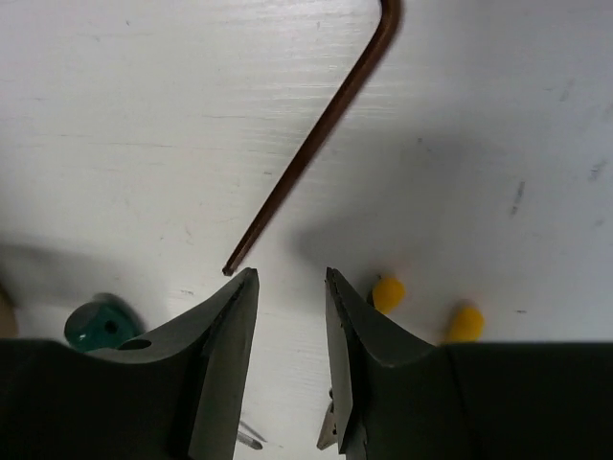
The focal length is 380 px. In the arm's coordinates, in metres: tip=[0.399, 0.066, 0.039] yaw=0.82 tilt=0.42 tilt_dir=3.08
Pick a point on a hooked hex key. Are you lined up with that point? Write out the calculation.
Hooked hex key: at (381, 38)
Going straight down, the gripper lands at: (309, 241)
Offset right in the image ≈ 0.023 m
Offset up in the image ≈ 0.083 m
Image right, in the arm's axes = (cos(yaw), sin(yaw)) = (cos(0.82), sin(0.82)) = (0.682, 0.731)
Image up, in the arm's axes = (-sin(yaw), cos(yaw)) = (-0.731, 0.682)
Move = offset right × image right + offset up × image up = 0.023 × (0.682, 0.731) + 0.083 × (-0.731, 0.682) = (-0.045, 0.073) m
Target = tip + move = (0.399, 0.066) + (-0.045, 0.073) = (0.354, 0.139) m
Distance to move = √((-0.045)² + 0.073²) = 0.086 m
Lined up (within 0.02 m)? 0.086 ≥ 0.02, so no
